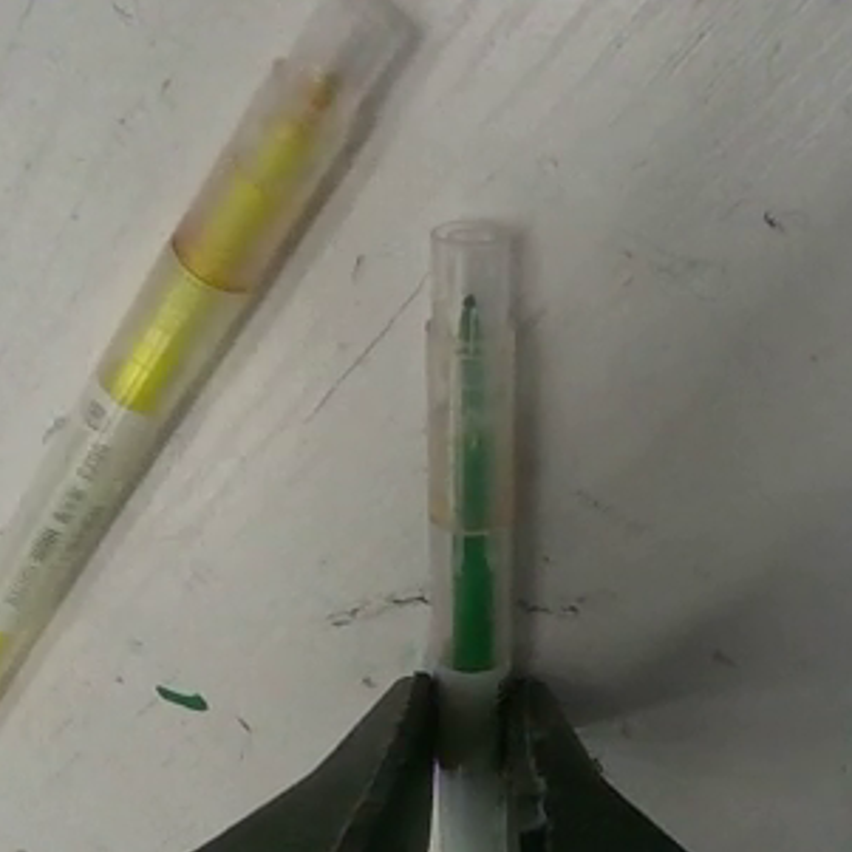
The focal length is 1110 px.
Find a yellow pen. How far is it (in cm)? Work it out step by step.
Pixel: (174, 335)
Opposite edges: (102, 361), (177, 407)
Apparent span = sqrt((177 - 102)**2 + (407 - 361)**2) = 88 px
True span ~ 1.1 cm
Distance from the camera = focal length * true span / apparent span = 1110 * 1.1 / 88 = 13.9 cm
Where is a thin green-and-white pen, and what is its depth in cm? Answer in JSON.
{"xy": [471, 250], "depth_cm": 11.6}
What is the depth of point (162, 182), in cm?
12.3
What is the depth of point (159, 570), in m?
0.154
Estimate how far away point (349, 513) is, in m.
0.141
